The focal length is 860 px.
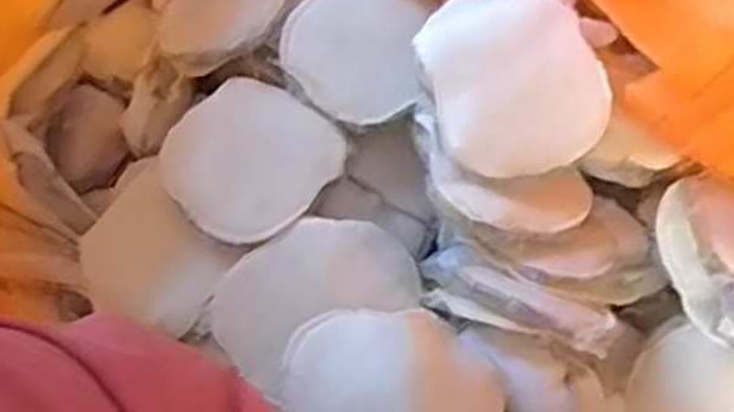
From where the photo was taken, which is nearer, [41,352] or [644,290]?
[41,352]

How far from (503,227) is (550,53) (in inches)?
5.95

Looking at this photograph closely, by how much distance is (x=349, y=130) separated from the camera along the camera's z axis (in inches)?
31.82

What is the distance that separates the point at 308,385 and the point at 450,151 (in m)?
0.233

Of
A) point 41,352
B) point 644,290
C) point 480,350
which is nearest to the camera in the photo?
point 41,352

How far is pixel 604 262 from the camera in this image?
2.477 feet

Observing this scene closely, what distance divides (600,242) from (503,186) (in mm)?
96

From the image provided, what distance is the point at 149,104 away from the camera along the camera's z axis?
0.861 metres

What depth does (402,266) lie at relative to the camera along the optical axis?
2.472ft

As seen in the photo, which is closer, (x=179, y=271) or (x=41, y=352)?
(x=41, y=352)

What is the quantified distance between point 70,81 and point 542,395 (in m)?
0.564

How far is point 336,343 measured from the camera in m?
0.709

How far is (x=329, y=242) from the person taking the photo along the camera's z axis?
0.742 metres

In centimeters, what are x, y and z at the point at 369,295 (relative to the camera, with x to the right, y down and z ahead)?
(0.2, 7.7, 74.0)

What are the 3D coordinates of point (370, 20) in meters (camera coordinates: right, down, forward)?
(0.003, -0.178, 0.843)

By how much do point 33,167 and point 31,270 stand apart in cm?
9.8

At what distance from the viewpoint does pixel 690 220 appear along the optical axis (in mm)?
747

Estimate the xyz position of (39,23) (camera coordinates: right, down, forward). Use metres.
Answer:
(-0.378, -0.212, 0.979)

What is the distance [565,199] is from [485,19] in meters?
0.172

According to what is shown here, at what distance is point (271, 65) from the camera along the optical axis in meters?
0.815

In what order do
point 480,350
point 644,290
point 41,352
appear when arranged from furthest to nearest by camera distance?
point 644,290 → point 480,350 → point 41,352

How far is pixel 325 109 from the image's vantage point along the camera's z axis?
805 millimetres

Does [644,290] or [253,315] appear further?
[644,290]
